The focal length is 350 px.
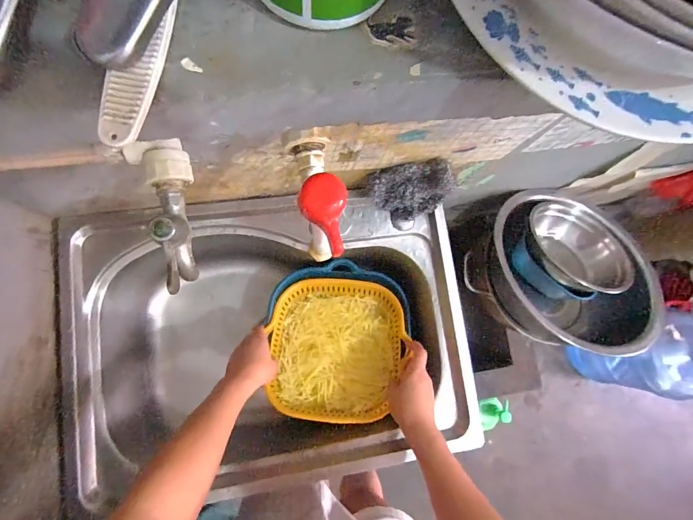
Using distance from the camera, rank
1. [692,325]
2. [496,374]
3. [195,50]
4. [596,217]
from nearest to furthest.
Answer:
[195,50], [596,217], [496,374], [692,325]

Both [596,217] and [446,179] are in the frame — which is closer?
[446,179]

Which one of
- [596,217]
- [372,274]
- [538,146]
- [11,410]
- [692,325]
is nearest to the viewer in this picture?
[11,410]

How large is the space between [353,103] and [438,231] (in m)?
0.45

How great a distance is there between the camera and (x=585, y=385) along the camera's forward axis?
1.44 metres

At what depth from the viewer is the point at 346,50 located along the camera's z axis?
155 millimetres

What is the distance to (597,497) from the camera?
1.49m

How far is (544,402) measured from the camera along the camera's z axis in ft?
4.72

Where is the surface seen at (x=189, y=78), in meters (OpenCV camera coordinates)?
(-0.066, -0.076, 0.149)

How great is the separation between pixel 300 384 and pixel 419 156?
0.42m

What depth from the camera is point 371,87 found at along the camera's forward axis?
15.8 cm

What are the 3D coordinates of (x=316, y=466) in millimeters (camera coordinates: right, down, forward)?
(-49, 331, 569)

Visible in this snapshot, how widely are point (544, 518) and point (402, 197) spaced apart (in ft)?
5.08

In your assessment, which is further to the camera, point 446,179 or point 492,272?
point 492,272

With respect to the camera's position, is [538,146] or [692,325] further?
[692,325]

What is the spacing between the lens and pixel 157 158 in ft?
1.01

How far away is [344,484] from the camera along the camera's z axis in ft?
3.11

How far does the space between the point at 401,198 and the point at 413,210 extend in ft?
0.13

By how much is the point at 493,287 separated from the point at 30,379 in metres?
0.77

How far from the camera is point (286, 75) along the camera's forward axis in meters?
0.15

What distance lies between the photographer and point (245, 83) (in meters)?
0.15

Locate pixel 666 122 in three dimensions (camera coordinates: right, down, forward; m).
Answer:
(0.134, -0.057, 0.148)

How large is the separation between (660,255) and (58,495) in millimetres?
1417
